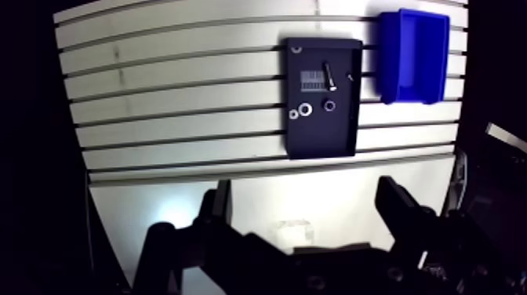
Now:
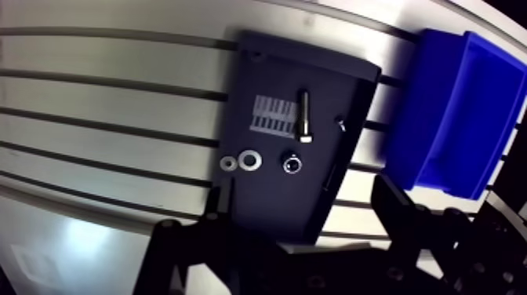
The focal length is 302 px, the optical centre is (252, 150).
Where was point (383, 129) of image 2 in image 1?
[373, 75]
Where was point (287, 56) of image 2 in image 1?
[313, 46]
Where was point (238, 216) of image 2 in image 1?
[304, 149]
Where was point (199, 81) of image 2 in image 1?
[267, 70]
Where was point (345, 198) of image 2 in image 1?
[364, 123]
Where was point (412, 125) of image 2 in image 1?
[388, 66]
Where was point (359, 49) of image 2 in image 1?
[348, 33]
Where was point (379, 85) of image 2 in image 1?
[364, 50]
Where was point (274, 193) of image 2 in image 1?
[322, 127]
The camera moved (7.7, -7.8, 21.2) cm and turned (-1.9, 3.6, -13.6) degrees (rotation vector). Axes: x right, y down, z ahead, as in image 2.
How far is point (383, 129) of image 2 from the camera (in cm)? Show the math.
Same point in image 1: (373, 75)
Lens distortion: too large to triangulate
Depth ≈ 30.2 cm
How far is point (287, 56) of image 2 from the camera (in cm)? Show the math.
Same point in image 1: (313, 46)
Lens distortion: too large to triangulate
Depth ≈ 23.6 cm
